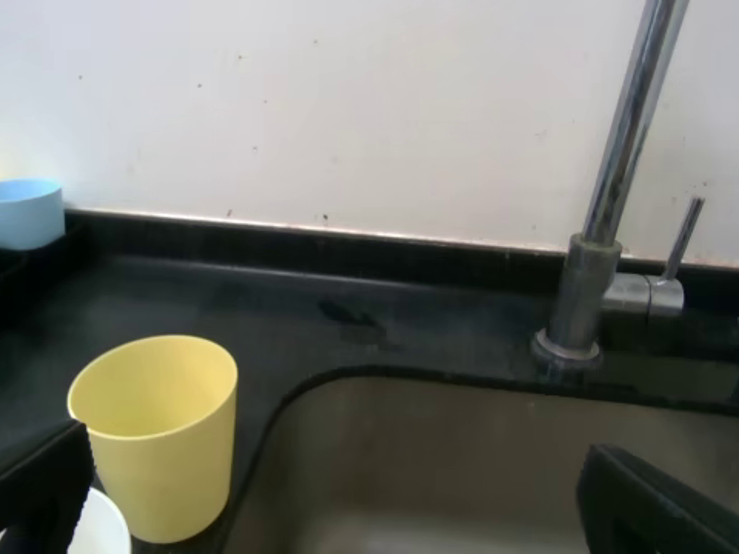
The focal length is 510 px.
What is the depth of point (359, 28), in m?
0.429
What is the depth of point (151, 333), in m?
0.427
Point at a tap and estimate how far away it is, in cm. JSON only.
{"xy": [595, 290], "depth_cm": 37.5}
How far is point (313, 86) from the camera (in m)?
0.455
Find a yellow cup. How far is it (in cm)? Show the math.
Position in the image: (150, 397)
Edges: (131, 342), (213, 519)
Size in the image = √((213 - 131)² + (519 - 342)²) = 195 px
Real size ≈ 10.0 cm
Depth = focal length · real size / size in the image = 510 · 10.0 / 195 = 26.2 cm
